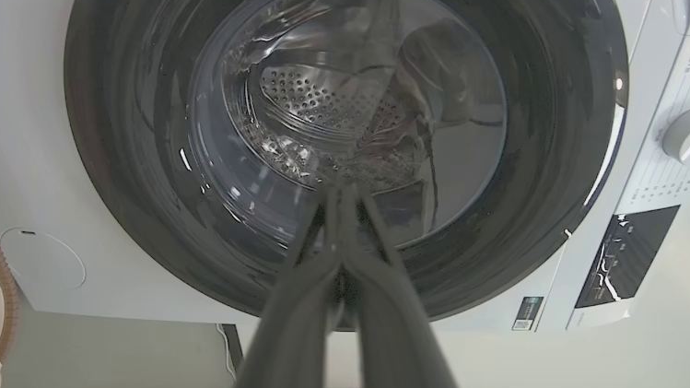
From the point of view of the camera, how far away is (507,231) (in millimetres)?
456

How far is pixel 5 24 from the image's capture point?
36.7 cm

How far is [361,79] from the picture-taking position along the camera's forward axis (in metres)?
0.410

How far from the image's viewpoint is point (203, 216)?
46.6cm

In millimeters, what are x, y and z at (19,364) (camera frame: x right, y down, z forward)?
(-467, 245, 667)

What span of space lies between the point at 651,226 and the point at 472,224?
0.641 ft

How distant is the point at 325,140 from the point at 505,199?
186mm

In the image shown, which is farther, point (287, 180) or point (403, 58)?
point (287, 180)

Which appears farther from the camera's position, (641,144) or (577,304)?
(577,304)

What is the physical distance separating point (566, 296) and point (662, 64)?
29.7cm

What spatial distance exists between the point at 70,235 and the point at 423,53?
460 millimetres

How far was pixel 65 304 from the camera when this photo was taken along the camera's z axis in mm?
638

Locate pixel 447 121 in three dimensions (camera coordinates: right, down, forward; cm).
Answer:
(9.7, -6.9, 42.4)

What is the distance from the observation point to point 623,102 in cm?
35.2

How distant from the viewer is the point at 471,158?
1.440 feet

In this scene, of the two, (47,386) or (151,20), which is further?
(47,386)

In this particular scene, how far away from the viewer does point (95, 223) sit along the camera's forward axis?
1.723 ft

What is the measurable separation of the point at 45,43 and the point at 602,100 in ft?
1.559

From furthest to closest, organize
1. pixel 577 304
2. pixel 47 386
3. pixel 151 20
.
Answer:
pixel 47 386, pixel 577 304, pixel 151 20

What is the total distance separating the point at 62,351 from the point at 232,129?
57.4 cm

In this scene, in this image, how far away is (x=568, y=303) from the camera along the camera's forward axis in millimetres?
561

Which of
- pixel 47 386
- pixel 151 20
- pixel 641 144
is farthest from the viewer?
pixel 47 386

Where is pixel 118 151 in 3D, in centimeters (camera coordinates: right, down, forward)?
(-21.1, -3.9, 41.4)
